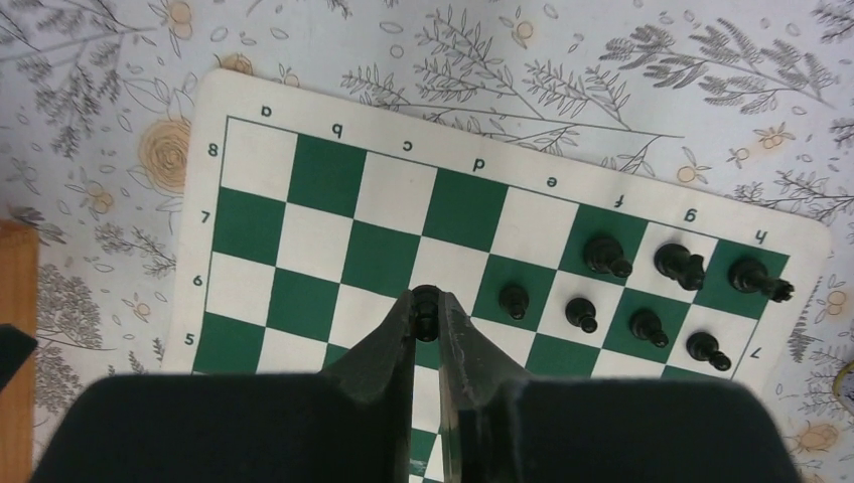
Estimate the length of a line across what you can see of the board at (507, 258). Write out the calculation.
Actual span ≈ 33.6 cm
Endpoints: (182, 219), (809, 295)
Span in the image = √((809 - 182)² + (295 - 219)²) = 632 px
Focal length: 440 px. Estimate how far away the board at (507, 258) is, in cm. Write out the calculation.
Distance from the camera = focal length · actual span / span in the image = 440 · 33.6 / 632 = 23.4 cm
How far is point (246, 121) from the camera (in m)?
0.22
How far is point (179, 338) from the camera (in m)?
0.25
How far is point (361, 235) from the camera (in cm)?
23.3
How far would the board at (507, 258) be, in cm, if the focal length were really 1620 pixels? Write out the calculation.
Distance from the camera = focal length · actual span / span in the image = 1620 · 33.6 / 632 = 86.1 cm
